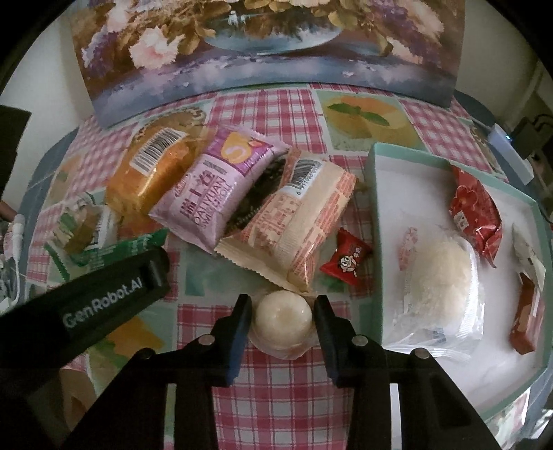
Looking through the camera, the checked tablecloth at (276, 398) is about 11.3 cm away.
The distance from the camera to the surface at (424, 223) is 14.5 cm.
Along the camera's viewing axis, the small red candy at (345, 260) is 12.5 cm out.
